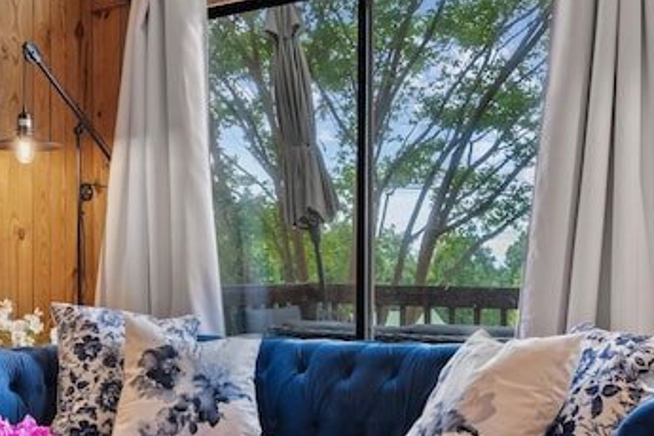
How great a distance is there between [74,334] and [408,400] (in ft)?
3.62

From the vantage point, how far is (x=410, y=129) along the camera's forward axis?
10.8ft

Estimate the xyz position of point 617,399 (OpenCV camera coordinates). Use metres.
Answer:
(0.65, 0.41, 2.03)

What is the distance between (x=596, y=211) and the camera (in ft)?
8.72

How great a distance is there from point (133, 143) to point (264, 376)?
1.19m

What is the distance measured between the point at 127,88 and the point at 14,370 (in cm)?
135

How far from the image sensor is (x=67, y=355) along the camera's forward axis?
2.79m

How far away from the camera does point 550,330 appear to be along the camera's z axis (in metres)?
2.69

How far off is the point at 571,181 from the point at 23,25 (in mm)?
2229

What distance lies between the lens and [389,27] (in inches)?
132

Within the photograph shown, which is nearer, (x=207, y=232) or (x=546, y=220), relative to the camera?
(x=546, y=220)

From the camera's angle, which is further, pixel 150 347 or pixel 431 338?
pixel 431 338

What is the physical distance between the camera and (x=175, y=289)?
11.2 ft

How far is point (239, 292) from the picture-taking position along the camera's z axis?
361 cm

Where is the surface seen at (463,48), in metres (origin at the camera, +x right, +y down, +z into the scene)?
(0.47, -0.59, 3.23)

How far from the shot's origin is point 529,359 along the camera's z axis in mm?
2149

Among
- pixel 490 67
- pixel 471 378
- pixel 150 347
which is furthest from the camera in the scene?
pixel 490 67

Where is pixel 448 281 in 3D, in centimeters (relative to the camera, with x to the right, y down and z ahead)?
(43, 23, 320)

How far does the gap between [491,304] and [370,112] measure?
83 cm

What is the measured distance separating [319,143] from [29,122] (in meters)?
1.10

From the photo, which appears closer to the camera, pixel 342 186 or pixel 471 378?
pixel 471 378

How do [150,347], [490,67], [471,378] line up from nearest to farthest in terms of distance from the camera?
[471,378]
[150,347]
[490,67]

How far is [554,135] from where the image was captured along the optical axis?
2.75m
